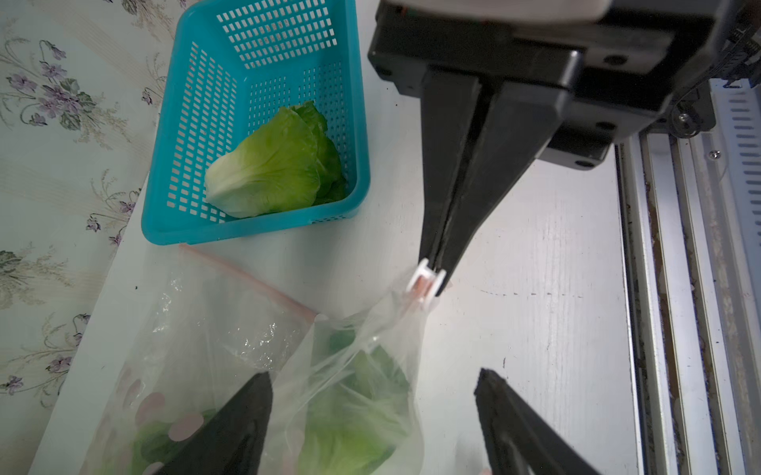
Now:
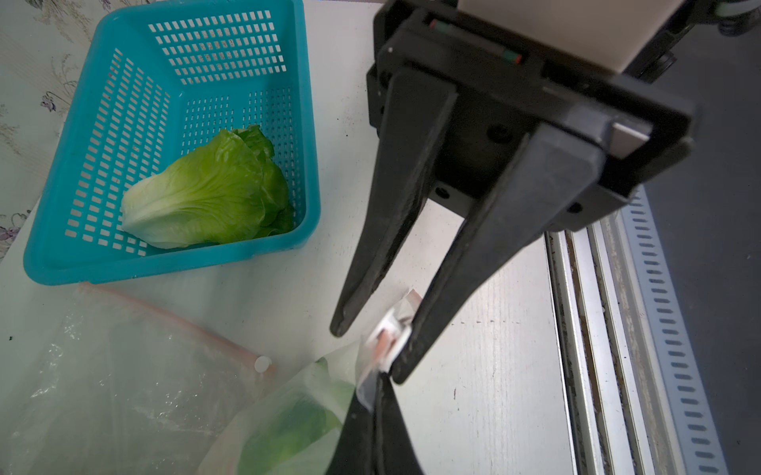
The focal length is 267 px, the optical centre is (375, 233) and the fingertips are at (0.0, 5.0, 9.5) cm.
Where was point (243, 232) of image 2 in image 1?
[302, 202]
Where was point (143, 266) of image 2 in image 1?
[224, 231]
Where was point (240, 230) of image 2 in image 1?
[299, 200]
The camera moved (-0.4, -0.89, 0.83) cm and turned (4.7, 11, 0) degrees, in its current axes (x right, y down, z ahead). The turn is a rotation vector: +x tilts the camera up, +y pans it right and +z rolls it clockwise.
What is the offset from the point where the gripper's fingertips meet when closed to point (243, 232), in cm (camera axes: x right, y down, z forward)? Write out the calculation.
In image 1: (302, 202)
Lens distortion: small, but non-square pixels can throw off triangulation
Estimated depth ≈ 27.8 cm
Right of the camera = (x - centre x) × depth / focal length = (243 - 375) × 27.8 / 267 = -13.7 cm
Down from the camera = (y - centre y) × depth / focal length = (232 - 233) × 27.8 / 267 = -0.1 cm
From the fingertips = (right, down, depth) - fingertips = (-13.7, -0.1, 27.8) - (0.0, 5.0, 9.5) = (-13.7, -5.1, 18.3) cm
If I closed now, would that point be between the fingertips? no
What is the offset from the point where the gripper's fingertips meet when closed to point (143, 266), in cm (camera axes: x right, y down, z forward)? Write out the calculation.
In image 1: (224, 231)
Lens distortion: small, but non-square pixels can throw off triangulation
Estimated depth ≈ 23.1 cm
Right of the camera ≈ -20.2 cm
Down from the camera ≈ 2.7 cm
From the fingertips = (right, down, depth) - fingertips = (-20.2, 2.7, 23.1) - (0.0, 5.0, 9.5) = (-20.2, -2.3, 13.6) cm
If I closed now, would that point be between the fingertips? no
